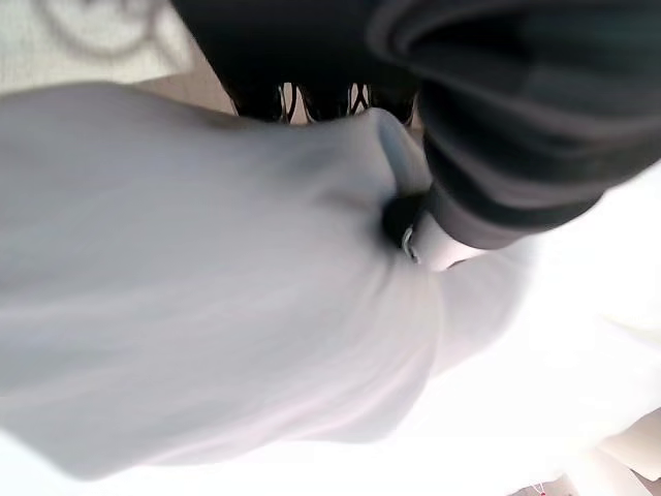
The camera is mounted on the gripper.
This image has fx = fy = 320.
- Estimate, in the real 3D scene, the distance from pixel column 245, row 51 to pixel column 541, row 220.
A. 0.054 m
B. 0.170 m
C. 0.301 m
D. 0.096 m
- B. 0.170 m
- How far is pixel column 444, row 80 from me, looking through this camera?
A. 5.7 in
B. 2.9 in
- B. 2.9 in
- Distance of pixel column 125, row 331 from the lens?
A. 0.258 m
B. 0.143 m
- B. 0.143 m
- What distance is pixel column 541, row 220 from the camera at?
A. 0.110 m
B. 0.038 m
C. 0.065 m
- A. 0.110 m
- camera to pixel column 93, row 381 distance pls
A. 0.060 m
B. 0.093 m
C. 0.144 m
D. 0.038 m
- C. 0.144 m
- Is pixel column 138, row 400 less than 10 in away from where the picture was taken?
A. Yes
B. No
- A. Yes
